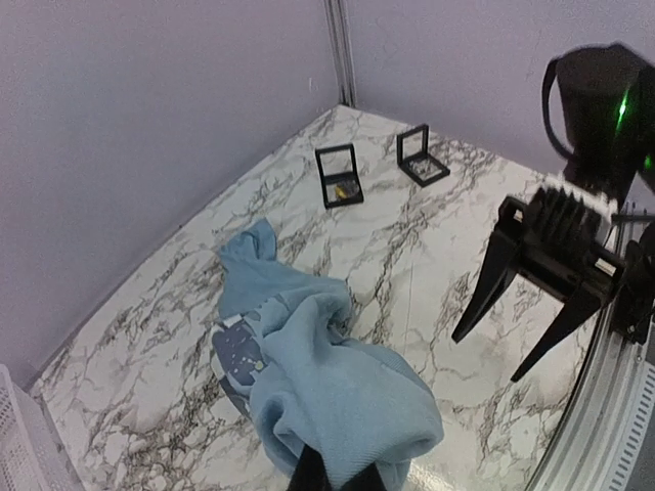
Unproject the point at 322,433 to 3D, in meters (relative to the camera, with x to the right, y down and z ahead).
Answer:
(-0.003, 0.046, 0.080)

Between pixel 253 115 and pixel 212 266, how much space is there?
1.091 feet

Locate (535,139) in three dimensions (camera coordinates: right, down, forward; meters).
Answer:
(0.412, -0.230, 0.598)

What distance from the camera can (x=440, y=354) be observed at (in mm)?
418

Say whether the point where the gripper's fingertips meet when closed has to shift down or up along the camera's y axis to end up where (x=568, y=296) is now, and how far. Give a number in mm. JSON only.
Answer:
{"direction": "up", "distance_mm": 22}

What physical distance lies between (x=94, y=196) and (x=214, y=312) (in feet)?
0.947

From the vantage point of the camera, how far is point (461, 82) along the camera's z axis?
630 mm

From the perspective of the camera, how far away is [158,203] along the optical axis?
591 millimetres

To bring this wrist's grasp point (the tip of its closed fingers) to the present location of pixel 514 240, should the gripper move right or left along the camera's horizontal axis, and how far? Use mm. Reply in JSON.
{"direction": "right", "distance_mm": 119}

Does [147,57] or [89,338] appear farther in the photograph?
[89,338]

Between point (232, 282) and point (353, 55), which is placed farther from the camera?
point (353, 55)

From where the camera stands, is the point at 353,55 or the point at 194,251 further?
the point at 353,55

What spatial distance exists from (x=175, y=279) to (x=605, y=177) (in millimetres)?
603

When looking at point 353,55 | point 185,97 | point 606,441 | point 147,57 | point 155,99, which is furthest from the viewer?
point 353,55

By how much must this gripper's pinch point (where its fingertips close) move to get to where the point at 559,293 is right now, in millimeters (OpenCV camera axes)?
(164, -23, 122)

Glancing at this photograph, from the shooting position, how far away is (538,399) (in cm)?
35.4

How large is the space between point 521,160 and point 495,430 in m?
0.556

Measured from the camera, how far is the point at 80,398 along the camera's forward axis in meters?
0.436

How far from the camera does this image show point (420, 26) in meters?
0.594

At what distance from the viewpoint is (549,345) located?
0.617 feet

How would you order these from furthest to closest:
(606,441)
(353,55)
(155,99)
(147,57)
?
(353,55)
(155,99)
(147,57)
(606,441)

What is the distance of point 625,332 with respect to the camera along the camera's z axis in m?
0.370

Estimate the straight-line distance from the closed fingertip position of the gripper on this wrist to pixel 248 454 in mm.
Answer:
358

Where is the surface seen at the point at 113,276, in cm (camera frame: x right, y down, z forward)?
(-42.5, 4.7, 57.1)

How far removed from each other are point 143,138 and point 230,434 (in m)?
0.485

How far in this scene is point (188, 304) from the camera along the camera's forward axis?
20.58 inches

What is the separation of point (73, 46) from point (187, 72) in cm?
21.2
